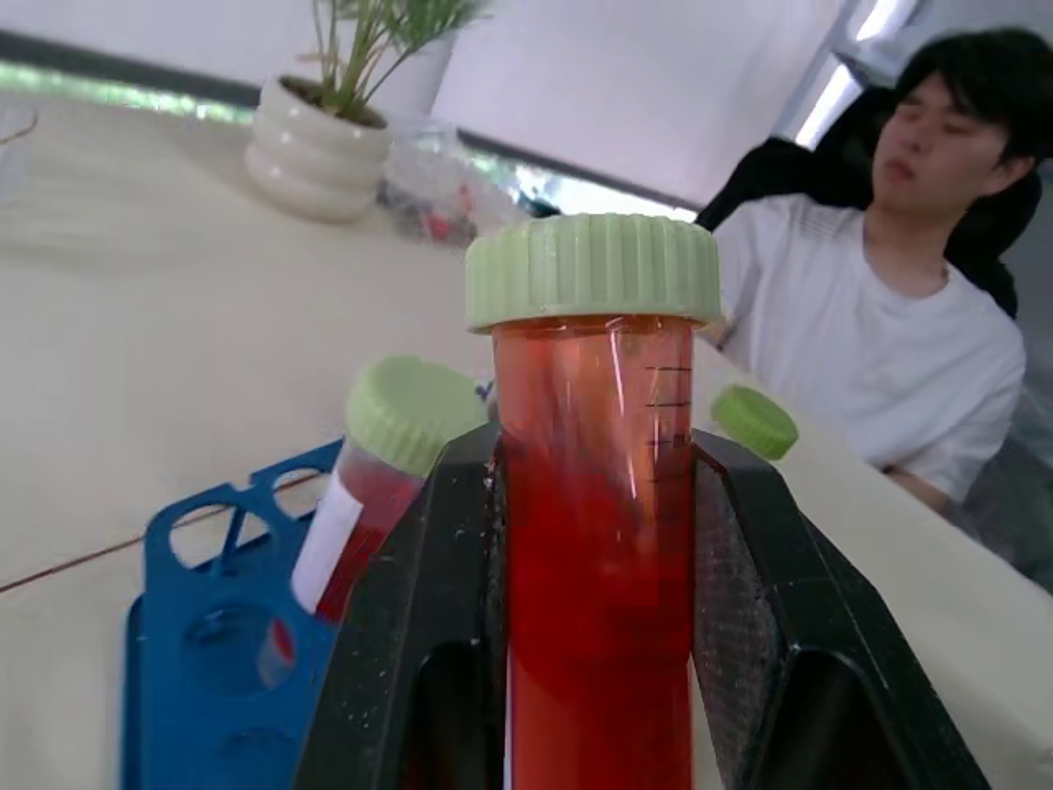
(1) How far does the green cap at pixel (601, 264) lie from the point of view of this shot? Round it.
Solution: 0.08 m
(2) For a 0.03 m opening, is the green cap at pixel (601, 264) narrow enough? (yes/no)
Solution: Yes
